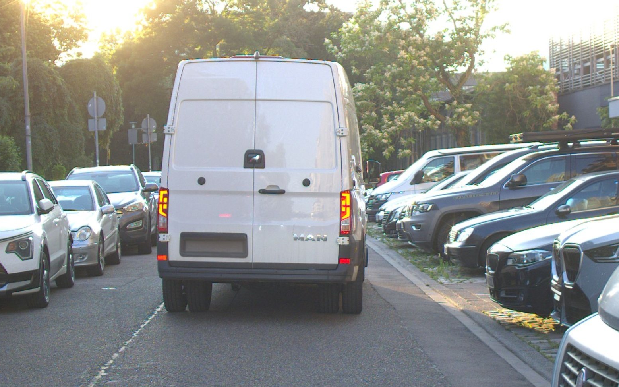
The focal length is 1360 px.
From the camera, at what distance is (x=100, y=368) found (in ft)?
34.2

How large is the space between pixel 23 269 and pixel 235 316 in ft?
7.77

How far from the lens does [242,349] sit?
1144 centimetres

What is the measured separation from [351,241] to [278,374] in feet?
10.1

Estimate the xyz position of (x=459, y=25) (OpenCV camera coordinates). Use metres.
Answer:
(7.30, -8.16, 66.45)

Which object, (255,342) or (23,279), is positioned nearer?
(255,342)

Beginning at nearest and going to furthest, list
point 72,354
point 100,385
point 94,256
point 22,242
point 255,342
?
point 100,385, point 72,354, point 255,342, point 22,242, point 94,256

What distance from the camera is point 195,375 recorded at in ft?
32.7

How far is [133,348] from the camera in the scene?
11.6 meters

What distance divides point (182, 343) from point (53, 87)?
3571 cm

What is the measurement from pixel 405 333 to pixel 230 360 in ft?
8.38

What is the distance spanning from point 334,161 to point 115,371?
11.8 ft

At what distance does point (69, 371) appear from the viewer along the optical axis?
10.3 metres

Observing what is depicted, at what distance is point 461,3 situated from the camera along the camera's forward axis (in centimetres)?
6598

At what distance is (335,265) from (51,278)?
138 inches

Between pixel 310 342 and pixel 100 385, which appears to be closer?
pixel 100 385

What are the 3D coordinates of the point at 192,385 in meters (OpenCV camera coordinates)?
(-0.82, 1.35, 9.62)

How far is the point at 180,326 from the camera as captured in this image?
13057 millimetres

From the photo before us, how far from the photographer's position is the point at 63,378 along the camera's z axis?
32.4ft

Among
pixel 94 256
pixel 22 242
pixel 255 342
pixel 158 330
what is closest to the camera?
pixel 255 342

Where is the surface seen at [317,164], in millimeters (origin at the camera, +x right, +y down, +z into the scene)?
(75, -275, 12973)

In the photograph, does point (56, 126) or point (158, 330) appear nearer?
point (158, 330)

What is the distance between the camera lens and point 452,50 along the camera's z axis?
64882 mm
